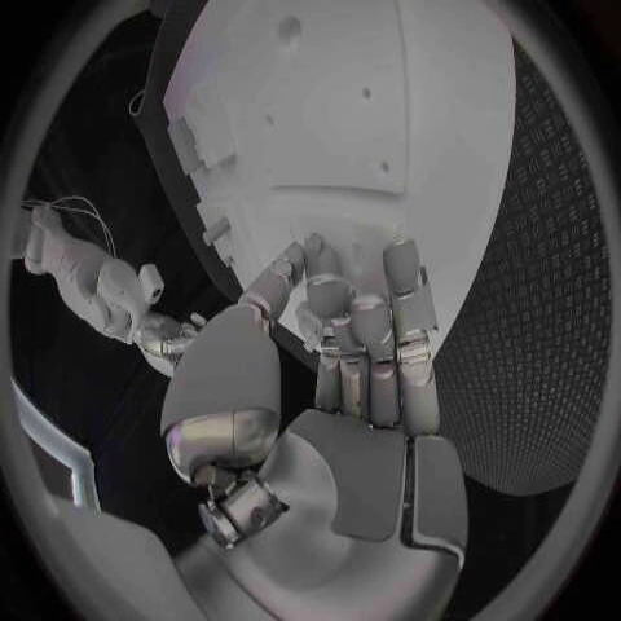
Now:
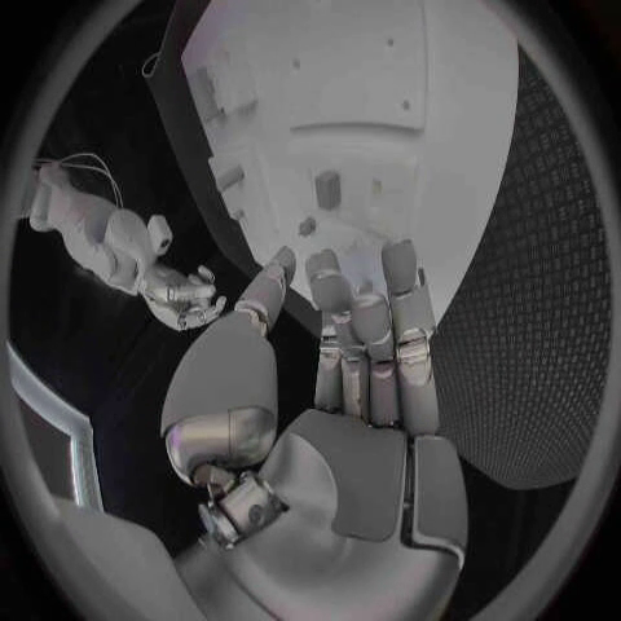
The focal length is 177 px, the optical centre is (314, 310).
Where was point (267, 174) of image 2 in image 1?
[252, 226]
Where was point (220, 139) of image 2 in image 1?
[206, 188]
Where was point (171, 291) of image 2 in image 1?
[165, 345]
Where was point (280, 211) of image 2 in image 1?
[268, 261]
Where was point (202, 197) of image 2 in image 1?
[193, 237]
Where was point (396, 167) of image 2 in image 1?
[377, 231]
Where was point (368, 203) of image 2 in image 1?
[351, 264]
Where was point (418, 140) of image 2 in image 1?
[399, 202]
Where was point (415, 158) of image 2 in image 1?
[397, 218]
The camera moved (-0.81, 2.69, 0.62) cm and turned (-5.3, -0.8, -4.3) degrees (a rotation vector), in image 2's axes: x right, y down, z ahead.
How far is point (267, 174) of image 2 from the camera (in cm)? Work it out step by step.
In image 1: (252, 226)
Lens distortion: too large to triangulate
Depth by eye ≈ 18.2 cm
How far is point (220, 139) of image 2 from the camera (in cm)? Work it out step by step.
In image 1: (206, 188)
Lens distortion: too large to triangulate
Depth by eye ≈ 19.4 cm
